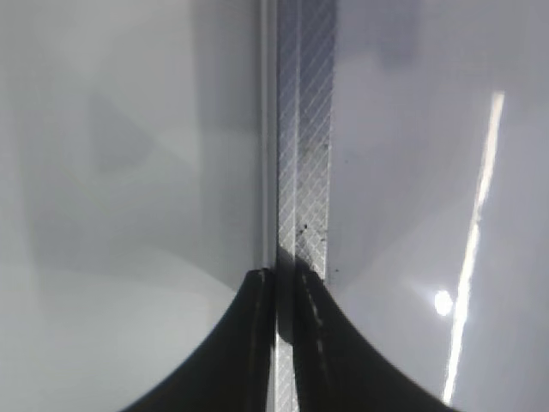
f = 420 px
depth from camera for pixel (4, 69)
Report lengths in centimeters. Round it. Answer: Roughly 9 centimeters from the viewpoint.
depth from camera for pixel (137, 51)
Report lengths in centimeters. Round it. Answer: Roughly 10 centimeters from the viewpoint.
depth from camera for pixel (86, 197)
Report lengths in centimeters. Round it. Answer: Roughly 11 centimeters from the viewpoint.
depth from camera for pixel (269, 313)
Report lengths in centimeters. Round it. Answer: Roughly 9 centimeters from the viewpoint.
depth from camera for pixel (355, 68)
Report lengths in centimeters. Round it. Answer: Roughly 10 centimeters from the viewpoint.
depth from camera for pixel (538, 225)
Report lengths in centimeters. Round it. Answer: Roughly 14 centimeters from the viewpoint.
